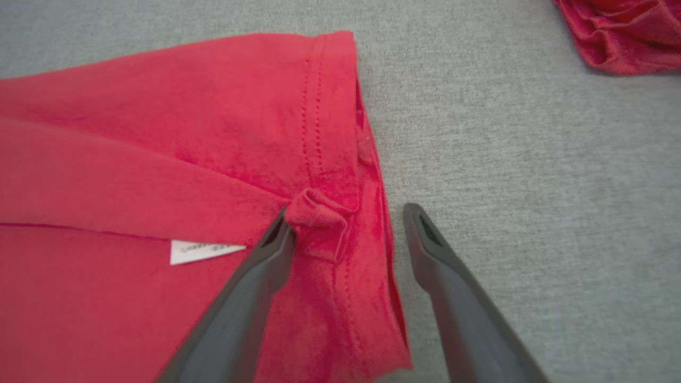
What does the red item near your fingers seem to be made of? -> It seems to be made of a soft, thin woven or knitted fabric.
How far does the point at (x=618, y=318) lie from the point of view of this shot? -> about 0.086 metres
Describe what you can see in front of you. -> A red garment or cloth with stitched hems lies folded on a plain grey surface, with a small white tag showing between its layers. My two dark gripper fingers reach in from the bottom, and the left one is touching a bunched-up bit of the fabric. Part of another crumpled red cloth is visible in the top right corner.
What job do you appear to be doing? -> Handling or folding red cloth
the point at (x=218, y=311) or the white label seen at (x=205, y=250) nearer to camera -> the point at (x=218, y=311)
